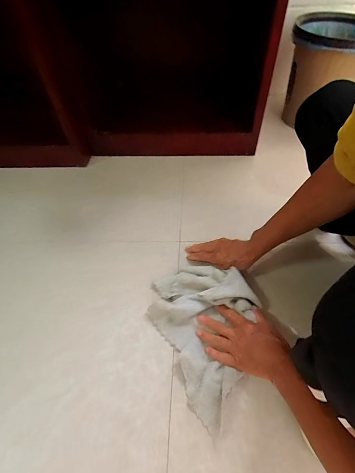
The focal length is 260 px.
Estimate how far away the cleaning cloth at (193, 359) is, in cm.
48.3
